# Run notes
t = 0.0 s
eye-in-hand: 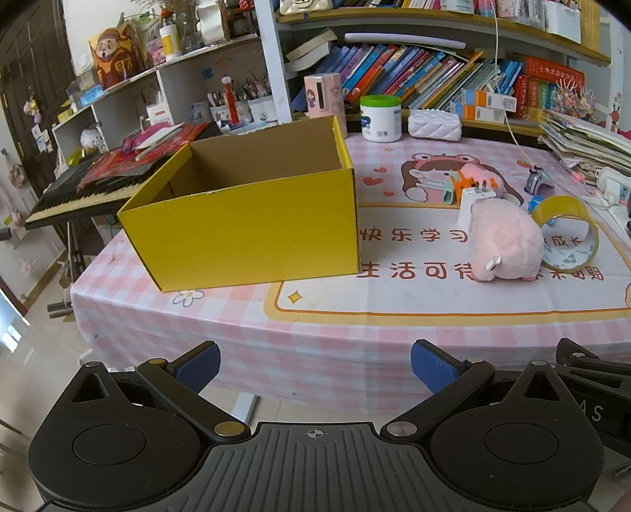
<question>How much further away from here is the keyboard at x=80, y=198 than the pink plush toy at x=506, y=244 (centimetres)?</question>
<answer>46.9</answer>
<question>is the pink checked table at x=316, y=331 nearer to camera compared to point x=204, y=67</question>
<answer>Yes</answer>
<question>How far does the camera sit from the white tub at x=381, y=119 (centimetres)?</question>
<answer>56.7</answer>
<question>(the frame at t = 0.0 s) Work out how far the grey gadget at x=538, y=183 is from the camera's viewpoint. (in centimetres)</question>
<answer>36.8</answer>
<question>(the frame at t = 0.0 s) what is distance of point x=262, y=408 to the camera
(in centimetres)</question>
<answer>95.7</answer>
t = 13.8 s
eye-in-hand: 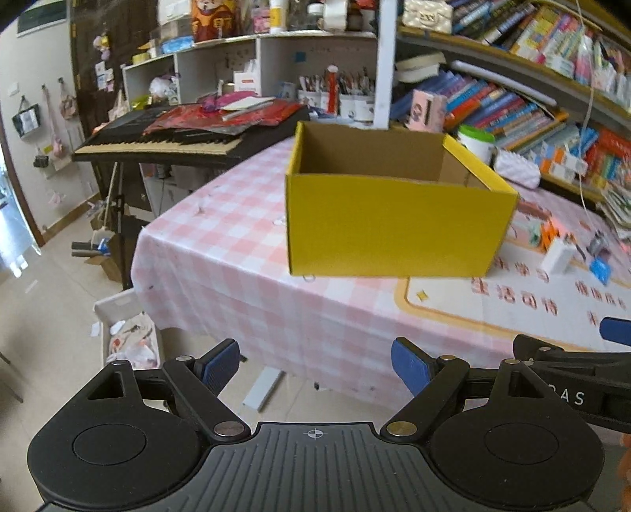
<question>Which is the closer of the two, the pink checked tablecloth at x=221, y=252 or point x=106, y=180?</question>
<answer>pink checked tablecloth at x=221, y=252</answer>
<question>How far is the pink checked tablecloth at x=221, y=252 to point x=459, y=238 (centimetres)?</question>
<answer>27.7</answer>
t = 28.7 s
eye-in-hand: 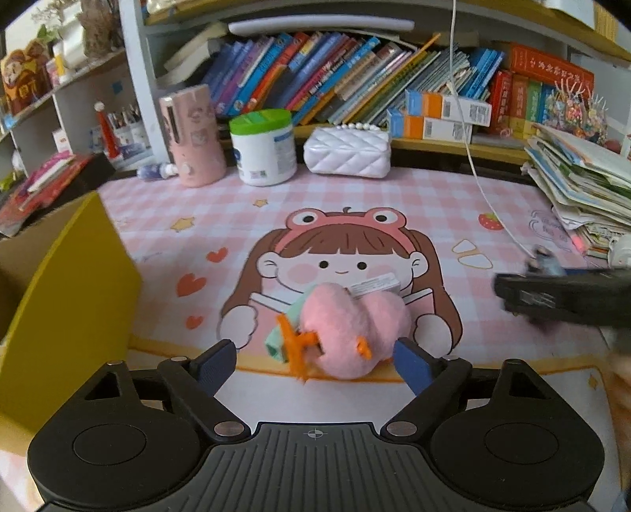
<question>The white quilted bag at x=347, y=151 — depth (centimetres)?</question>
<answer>38.4</answer>
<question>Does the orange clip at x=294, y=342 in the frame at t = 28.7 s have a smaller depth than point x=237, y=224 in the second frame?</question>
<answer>Yes</answer>
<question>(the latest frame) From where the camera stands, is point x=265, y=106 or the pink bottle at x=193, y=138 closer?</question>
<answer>pink bottle at x=193, y=138</answer>
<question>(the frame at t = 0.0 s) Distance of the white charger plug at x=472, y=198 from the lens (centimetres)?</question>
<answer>31.2</answer>
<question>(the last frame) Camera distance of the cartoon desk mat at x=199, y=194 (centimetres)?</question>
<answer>43.1</answer>
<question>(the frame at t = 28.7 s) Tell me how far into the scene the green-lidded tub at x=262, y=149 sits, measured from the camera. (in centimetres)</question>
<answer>38.0</answer>
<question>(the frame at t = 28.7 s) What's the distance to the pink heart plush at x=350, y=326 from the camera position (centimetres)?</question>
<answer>17.6</answer>
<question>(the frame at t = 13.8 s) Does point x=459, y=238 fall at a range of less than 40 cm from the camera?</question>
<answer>Yes</answer>
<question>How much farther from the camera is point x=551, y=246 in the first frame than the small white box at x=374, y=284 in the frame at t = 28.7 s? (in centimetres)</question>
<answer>7.1</answer>
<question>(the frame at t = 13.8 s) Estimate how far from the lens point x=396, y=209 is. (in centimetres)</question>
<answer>26.6</answer>
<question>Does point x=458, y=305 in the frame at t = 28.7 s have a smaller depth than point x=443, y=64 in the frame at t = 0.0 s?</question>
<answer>Yes</answer>
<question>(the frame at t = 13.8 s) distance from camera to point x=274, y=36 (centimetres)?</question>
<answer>71.9</answer>
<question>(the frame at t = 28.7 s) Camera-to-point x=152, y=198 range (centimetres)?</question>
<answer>44.4</answer>
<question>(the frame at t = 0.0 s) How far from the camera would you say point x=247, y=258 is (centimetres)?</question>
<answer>29.3</answer>
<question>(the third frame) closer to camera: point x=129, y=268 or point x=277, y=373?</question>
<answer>point x=277, y=373</answer>
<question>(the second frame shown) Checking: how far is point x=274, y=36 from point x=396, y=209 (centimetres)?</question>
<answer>86.0</answer>
